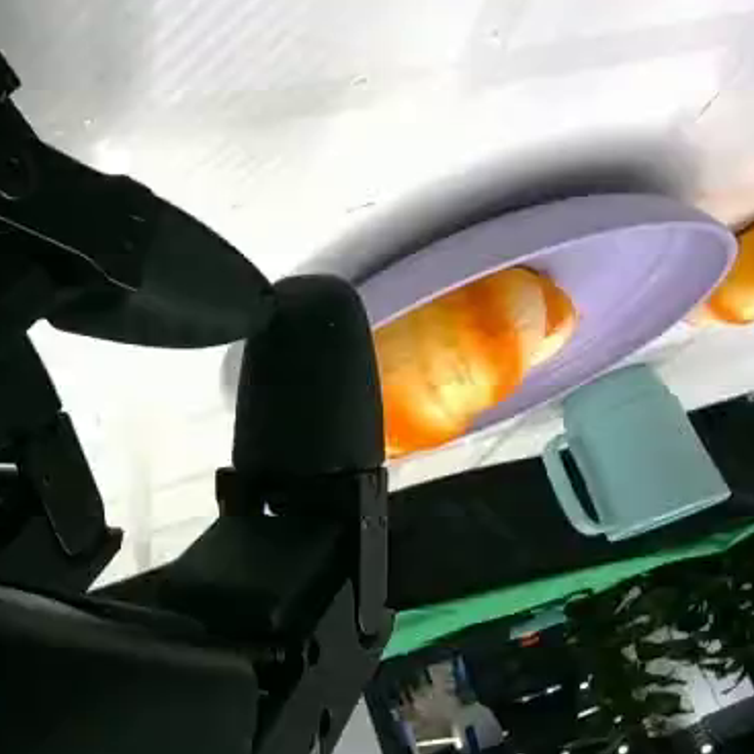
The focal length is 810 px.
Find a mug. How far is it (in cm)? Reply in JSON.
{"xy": [648, 472], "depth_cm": 47.7}
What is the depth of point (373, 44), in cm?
17.4
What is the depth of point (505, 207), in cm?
26.1
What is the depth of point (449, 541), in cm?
93.5
